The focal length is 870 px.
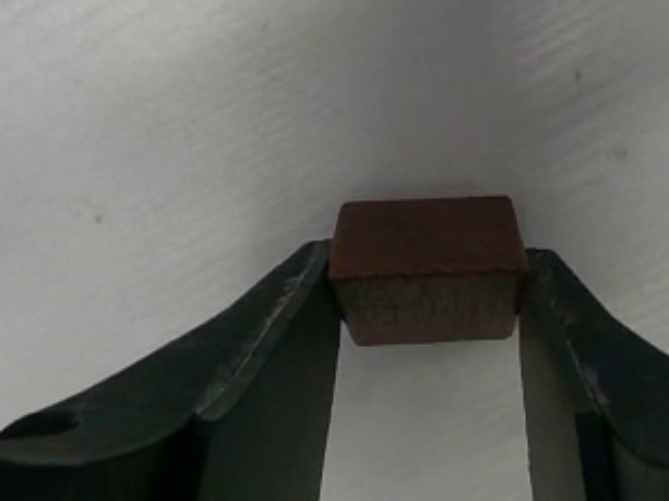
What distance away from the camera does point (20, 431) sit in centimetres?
7.8

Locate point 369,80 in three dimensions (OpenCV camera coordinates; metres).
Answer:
(0.006, -0.029, 0.147)

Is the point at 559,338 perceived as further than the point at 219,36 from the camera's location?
No

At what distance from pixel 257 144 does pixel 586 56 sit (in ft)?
0.195

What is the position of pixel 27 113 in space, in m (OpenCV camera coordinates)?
(-0.052, -0.024, 0.154)

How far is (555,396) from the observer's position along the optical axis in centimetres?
9.4

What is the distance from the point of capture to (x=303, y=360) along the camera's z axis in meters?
0.120

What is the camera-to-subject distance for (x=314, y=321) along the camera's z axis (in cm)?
12.7

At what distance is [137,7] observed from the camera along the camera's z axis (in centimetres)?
14.5

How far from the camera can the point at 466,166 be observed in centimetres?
15.3

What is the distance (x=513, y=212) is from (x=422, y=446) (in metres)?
0.060

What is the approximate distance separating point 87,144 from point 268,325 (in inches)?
2.53

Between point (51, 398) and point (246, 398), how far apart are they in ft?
0.335

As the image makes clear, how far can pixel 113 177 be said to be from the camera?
0.519ft

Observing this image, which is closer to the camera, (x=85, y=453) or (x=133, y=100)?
(x=85, y=453)

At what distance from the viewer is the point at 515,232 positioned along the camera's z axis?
14.0 centimetres

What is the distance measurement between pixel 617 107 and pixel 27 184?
0.105 metres

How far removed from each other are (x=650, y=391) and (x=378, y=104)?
0.081 m

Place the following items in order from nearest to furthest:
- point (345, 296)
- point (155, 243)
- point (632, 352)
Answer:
point (632, 352) → point (345, 296) → point (155, 243)

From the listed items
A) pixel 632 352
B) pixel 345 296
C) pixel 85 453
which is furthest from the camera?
pixel 345 296

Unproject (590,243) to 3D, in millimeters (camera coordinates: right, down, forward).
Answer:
(48, -1, 158)

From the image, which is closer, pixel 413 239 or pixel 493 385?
pixel 413 239

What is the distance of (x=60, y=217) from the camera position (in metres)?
0.162
